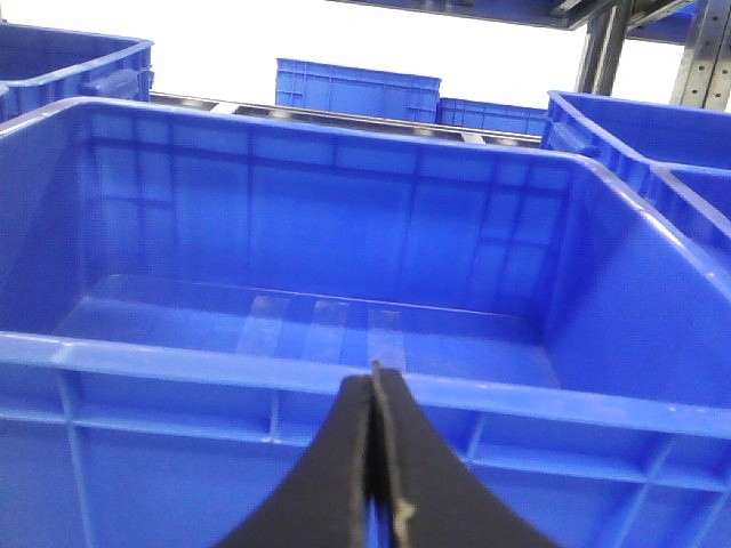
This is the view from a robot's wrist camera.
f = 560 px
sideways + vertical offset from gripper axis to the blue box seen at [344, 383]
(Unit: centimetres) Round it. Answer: 1 centimeter left and 1 centimeter up, roughly.
